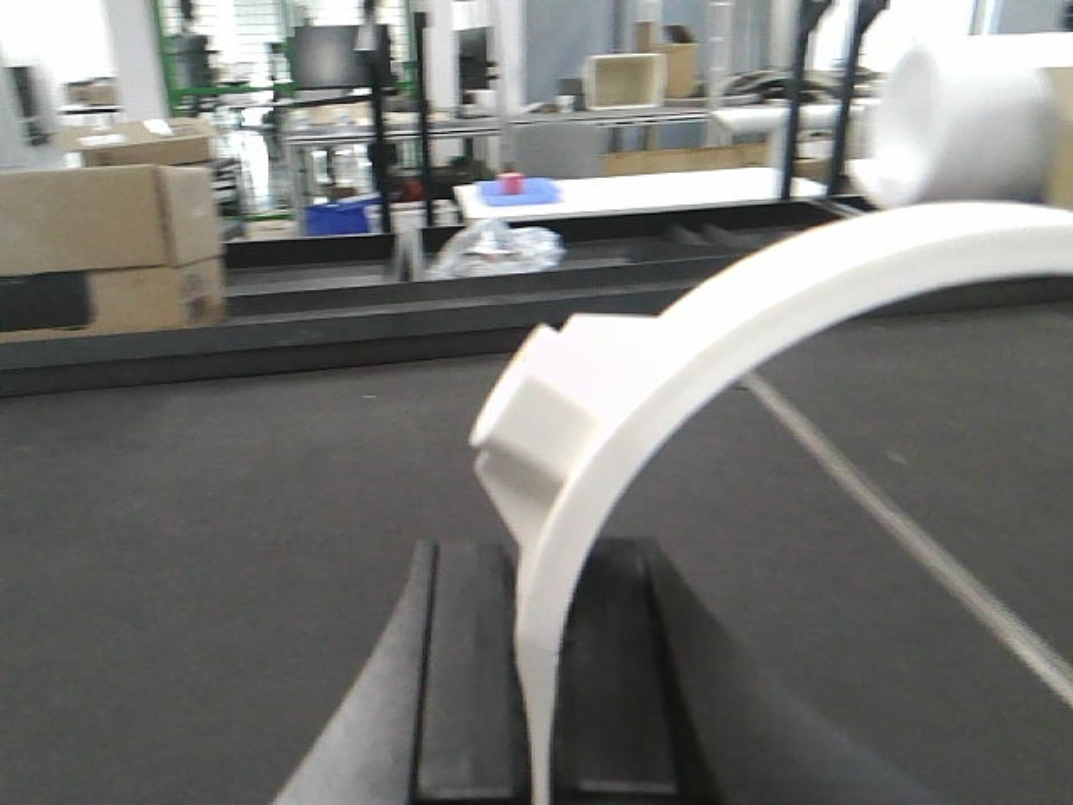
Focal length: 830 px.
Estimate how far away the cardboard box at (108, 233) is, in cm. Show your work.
Physical size ≈ 22.2 cm
Endpoints: (105, 167), (113, 333)
Size in the image = √((113 − 105)² + (333 − 167)²) = 166 px
Depth = focal length × physical size / size in the image = 830 × 22.2 / 166 = 111.0 cm
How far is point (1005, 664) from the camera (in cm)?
60.5
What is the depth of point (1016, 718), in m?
0.559
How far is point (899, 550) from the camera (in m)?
0.738
